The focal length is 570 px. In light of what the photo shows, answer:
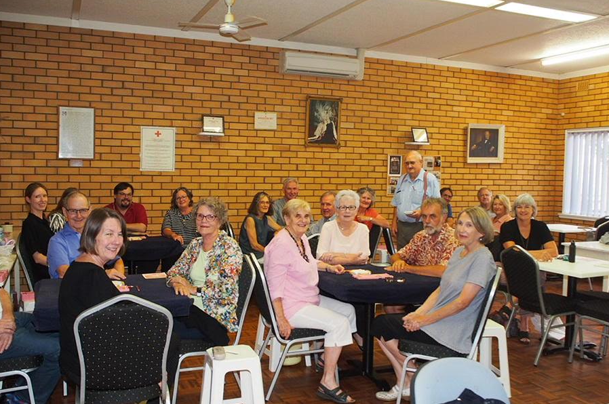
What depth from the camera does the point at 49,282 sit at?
349cm

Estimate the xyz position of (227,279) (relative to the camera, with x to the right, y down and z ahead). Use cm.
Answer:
(-47, 47, 345)

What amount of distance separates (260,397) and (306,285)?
0.94 metres

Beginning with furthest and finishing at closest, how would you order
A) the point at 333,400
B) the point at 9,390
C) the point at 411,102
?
1. the point at 411,102
2. the point at 333,400
3. the point at 9,390

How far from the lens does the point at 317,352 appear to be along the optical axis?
3.75 metres

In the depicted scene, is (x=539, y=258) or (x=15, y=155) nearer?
(x=539, y=258)

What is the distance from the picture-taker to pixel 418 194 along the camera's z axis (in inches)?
250

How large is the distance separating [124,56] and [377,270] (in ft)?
13.1

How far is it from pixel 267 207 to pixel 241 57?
2.01 metres

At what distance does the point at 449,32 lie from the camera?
6591 mm

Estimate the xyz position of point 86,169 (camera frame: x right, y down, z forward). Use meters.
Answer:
(-2.45, -0.36, 6.38)

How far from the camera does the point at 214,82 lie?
22.6 feet

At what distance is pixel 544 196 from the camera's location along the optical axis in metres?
9.33

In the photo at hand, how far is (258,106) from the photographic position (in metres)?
7.15

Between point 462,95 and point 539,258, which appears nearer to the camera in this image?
point 539,258

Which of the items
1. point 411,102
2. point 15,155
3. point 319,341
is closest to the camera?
point 319,341

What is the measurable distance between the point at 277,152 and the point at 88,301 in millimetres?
4888

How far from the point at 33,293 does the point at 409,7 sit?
4195mm

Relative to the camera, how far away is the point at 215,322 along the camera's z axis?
331cm

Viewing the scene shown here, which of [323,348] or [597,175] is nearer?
[323,348]

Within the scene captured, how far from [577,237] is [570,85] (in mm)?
2468

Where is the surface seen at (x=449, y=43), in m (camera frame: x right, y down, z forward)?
(1.83, -2.00, 7.15)

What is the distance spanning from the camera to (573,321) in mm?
4896
